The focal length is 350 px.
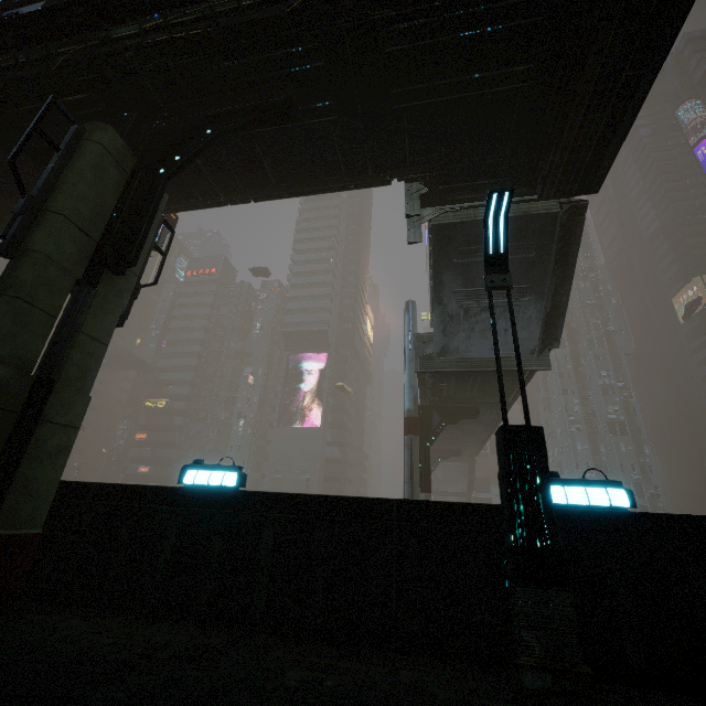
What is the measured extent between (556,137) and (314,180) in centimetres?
660

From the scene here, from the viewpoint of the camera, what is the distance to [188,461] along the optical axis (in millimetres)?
65750

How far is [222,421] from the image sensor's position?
67625mm

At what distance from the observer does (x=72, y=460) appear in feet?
235

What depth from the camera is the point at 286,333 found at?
224 ft

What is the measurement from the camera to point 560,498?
5.33 meters

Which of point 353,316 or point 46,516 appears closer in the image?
point 46,516

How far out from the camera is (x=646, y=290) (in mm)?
74562

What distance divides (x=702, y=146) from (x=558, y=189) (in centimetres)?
10089

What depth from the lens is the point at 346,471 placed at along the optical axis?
61.4 m

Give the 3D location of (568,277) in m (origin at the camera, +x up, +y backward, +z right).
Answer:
(2.81, -13.15, 8.03)

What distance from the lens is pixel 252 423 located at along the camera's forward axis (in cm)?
6625

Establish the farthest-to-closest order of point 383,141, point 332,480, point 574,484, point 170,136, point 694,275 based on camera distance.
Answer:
point 694,275 > point 332,480 > point 383,141 > point 170,136 > point 574,484

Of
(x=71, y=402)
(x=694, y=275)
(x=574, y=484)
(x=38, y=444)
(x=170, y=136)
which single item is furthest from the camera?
(x=694, y=275)

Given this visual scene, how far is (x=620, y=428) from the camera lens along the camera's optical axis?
181 ft

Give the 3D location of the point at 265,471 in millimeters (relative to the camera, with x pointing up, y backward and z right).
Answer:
(-21301, -63406, -15752)

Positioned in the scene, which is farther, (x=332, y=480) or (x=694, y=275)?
(x=694, y=275)

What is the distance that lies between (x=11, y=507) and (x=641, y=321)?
97.2m

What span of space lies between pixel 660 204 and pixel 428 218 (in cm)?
9217

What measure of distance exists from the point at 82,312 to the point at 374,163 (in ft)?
27.3

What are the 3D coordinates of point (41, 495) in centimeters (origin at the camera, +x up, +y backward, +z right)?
(-247, -611, -539)

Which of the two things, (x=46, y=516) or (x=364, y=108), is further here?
(x=364, y=108)

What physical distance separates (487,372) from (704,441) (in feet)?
235
